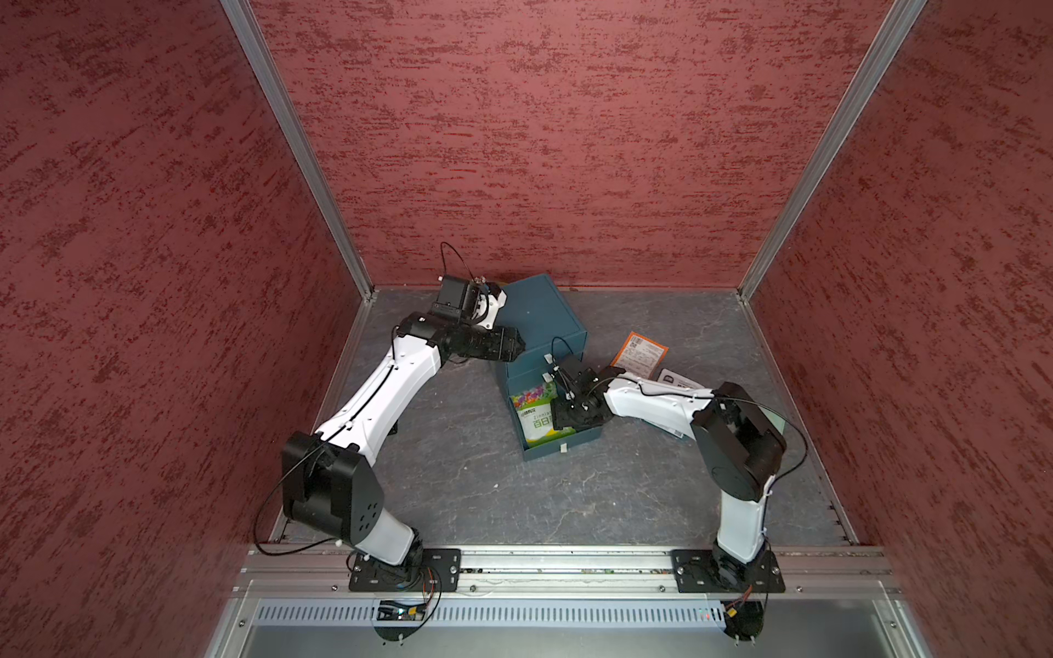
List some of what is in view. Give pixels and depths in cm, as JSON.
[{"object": "aluminium base rail", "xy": [491, 573], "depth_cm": 76.7}]
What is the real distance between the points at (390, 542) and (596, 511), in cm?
41.8
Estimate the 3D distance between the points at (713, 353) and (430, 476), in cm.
79.3
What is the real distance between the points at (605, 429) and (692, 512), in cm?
24.4
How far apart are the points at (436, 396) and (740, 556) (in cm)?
71.1
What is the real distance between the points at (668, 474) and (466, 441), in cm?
46.1
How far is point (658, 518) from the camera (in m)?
0.824
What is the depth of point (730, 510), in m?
0.587
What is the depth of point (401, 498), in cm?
84.2
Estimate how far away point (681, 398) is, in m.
0.561
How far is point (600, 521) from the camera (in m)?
0.817
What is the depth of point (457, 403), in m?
0.988
